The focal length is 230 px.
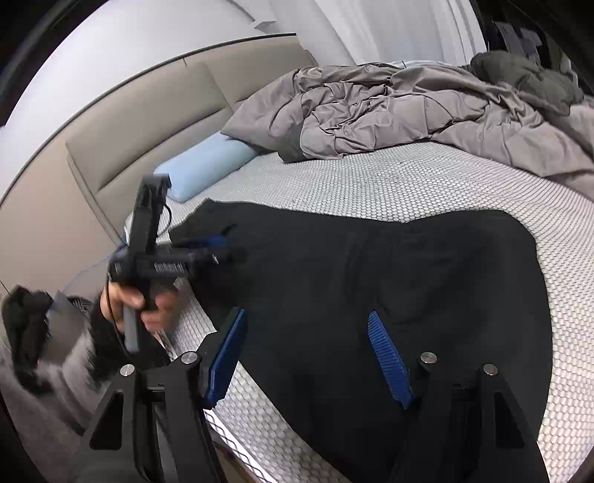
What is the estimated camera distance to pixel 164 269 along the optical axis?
0.667 ft

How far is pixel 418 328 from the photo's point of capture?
175 millimetres

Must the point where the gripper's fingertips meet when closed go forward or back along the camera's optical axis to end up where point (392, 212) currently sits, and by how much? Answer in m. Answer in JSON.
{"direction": "forward", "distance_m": 0.220}

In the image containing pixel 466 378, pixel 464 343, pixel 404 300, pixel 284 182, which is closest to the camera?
pixel 466 378

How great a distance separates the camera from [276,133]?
80.0cm

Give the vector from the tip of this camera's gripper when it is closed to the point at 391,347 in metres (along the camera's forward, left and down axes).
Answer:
(-0.045, -0.034, 0.001)

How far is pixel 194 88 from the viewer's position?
3.298 ft

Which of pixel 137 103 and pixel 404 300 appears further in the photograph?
pixel 137 103

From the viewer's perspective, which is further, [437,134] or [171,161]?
[171,161]

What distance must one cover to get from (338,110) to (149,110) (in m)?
1.032

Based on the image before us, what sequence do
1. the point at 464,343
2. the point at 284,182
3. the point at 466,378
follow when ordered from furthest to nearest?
1. the point at 284,182
2. the point at 464,343
3. the point at 466,378

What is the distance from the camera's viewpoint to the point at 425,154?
0.483 metres

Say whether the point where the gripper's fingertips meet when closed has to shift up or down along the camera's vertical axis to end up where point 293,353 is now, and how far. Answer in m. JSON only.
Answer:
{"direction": "down", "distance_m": 0.055}

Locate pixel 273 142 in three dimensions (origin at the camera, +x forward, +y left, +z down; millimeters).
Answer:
(820, 123, -438)

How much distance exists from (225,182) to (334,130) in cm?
42.8

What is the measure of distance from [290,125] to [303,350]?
82.4cm

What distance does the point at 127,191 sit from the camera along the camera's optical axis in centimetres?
88.6

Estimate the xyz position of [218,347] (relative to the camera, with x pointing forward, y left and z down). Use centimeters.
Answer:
(8.0, 3.3, 3.6)

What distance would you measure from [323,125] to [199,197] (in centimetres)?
49.5

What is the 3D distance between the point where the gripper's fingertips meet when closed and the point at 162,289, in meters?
0.185

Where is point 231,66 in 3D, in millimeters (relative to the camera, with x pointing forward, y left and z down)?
(1120, 497, -1279)

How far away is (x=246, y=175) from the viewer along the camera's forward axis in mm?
755

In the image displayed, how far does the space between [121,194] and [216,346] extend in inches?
48.87

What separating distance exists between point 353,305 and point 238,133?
0.905m

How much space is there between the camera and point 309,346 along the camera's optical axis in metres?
0.200

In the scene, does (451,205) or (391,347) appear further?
(451,205)

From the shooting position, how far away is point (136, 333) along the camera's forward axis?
0.206 m
